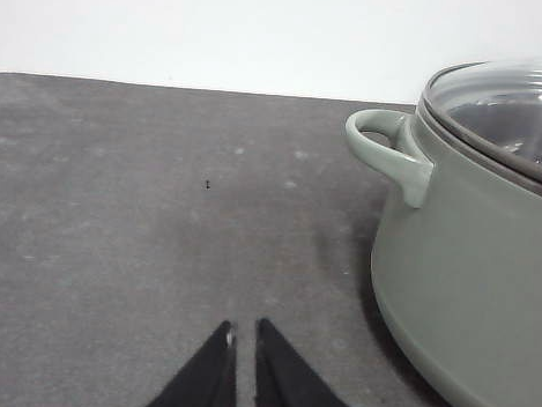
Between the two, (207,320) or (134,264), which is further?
(134,264)

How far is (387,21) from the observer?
2.291 feet

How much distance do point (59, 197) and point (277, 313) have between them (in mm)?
219

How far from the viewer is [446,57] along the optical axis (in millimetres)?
727

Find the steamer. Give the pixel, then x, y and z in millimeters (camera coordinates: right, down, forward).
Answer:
[481,280], at (90, 33, 228)

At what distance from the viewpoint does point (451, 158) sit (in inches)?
9.40

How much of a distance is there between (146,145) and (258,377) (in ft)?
1.52

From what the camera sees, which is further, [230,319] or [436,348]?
[230,319]

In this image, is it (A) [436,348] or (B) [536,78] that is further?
(B) [536,78]

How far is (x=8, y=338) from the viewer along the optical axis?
0.954 ft

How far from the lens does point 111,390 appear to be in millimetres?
268

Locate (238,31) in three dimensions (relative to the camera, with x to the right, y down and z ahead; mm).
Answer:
(-43, -227, 696)

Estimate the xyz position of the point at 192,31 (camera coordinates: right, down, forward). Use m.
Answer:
(-0.104, -0.227, 0.693)

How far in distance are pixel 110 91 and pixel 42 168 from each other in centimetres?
24.4

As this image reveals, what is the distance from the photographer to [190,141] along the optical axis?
1.856ft

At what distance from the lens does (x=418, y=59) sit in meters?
0.73

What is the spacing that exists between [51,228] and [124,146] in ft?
0.55

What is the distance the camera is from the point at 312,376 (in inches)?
3.93
